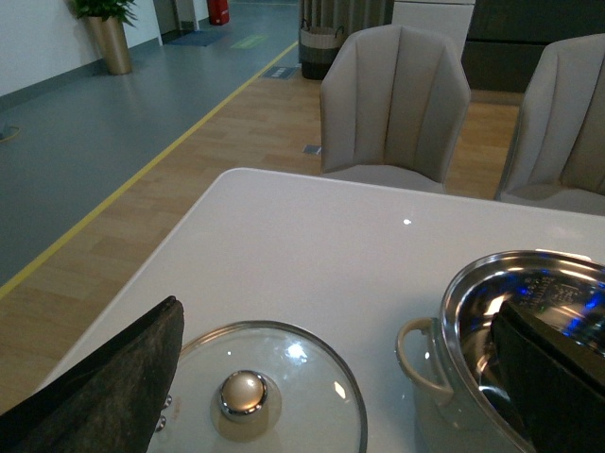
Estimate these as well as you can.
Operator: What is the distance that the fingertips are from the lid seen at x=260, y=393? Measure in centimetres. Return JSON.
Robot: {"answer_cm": 27.9}
